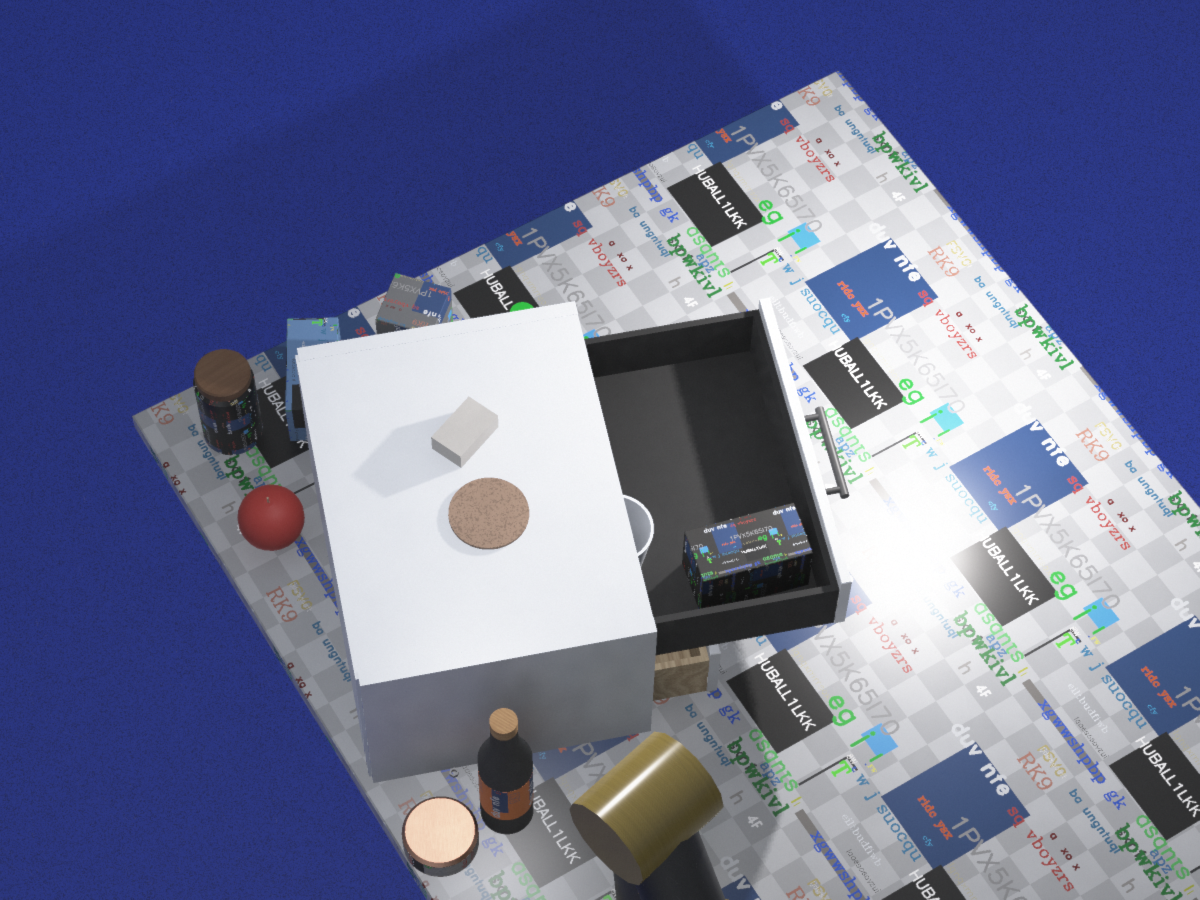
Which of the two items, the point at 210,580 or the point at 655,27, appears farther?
the point at 655,27

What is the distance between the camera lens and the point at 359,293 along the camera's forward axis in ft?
15.120

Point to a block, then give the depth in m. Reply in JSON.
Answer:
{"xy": [464, 432], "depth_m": 3.141}

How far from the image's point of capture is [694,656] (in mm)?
3253

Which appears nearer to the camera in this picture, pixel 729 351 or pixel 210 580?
pixel 729 351

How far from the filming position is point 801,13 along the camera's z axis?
4918mm

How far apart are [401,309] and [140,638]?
118.5cm

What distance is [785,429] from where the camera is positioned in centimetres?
322.4

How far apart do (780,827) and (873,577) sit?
13.42 inches

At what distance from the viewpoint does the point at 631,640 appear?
305.0cm

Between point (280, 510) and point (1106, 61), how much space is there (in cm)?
211.7

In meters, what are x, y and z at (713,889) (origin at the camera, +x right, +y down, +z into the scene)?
(0.112, 0.432, 2.801)

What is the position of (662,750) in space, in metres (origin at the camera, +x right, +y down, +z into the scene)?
(0.061, 0.293, 2.778)

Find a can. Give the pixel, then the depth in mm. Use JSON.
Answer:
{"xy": [440, 836], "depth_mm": 3149}

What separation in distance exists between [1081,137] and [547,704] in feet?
6.654

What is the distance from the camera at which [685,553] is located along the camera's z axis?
125.14 inches

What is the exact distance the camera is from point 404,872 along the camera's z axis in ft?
13.436

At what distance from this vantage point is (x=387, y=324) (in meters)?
3.281
